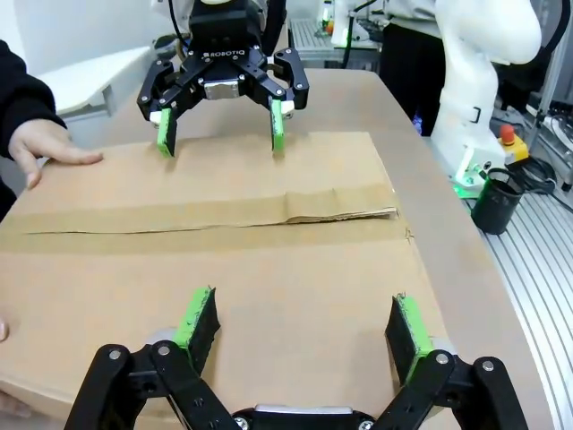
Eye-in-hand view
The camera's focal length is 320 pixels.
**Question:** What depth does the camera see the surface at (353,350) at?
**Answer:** Roughly 135 mm

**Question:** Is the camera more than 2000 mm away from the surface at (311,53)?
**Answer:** No

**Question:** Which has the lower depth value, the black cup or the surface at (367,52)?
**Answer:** The black cup

